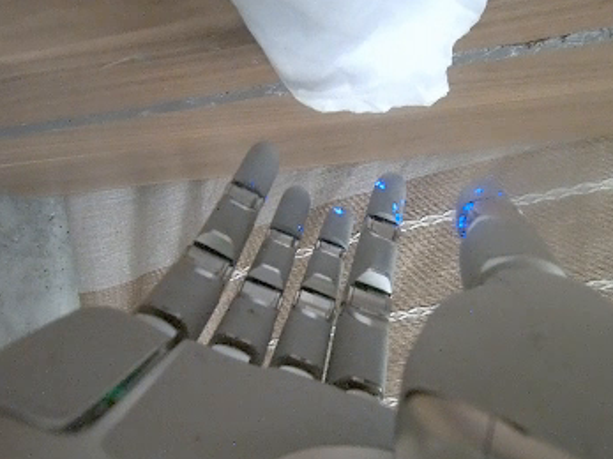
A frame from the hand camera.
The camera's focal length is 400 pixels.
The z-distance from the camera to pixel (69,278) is 676 millimetres.
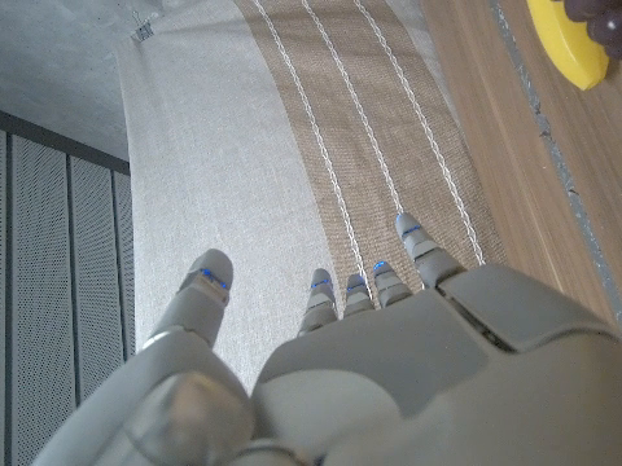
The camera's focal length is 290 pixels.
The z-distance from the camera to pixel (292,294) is 603 millimetres.
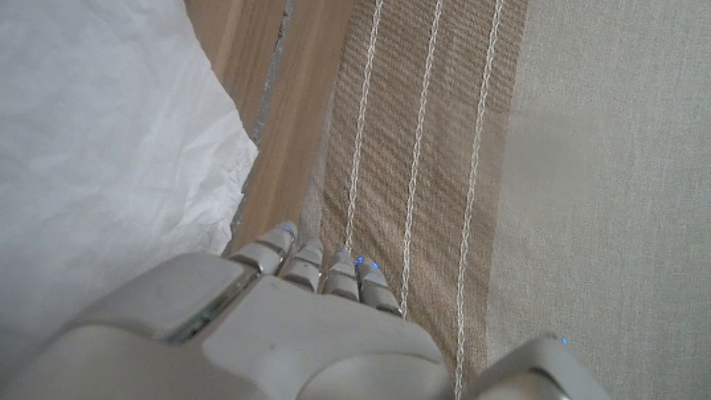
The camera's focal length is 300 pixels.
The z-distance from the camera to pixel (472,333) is 526 millimetres.
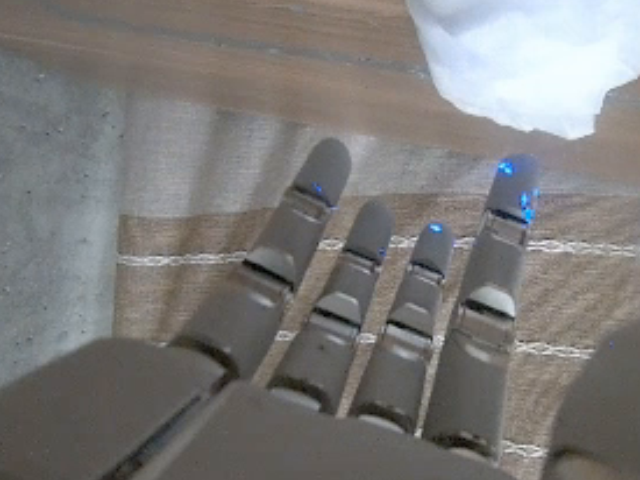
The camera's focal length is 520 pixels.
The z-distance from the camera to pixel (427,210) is 598 millimetres.
